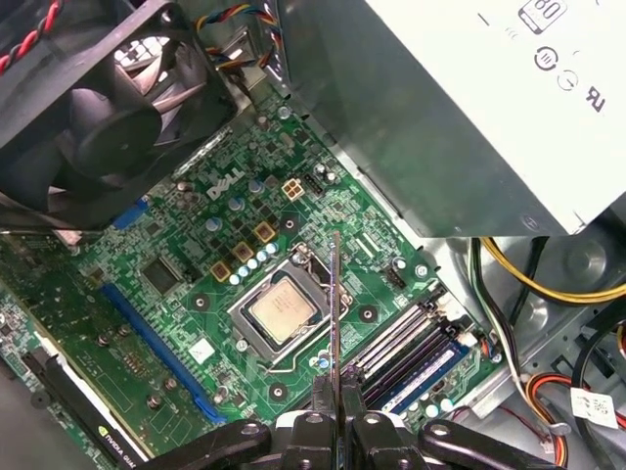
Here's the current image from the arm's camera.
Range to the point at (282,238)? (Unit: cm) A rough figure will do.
24cm

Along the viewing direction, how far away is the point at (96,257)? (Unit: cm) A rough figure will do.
25cm

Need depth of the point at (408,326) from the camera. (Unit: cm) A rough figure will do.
24cm

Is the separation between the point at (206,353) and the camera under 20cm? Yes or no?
No

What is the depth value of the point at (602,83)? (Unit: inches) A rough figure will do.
4in

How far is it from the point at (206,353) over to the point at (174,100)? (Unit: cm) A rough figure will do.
15cm

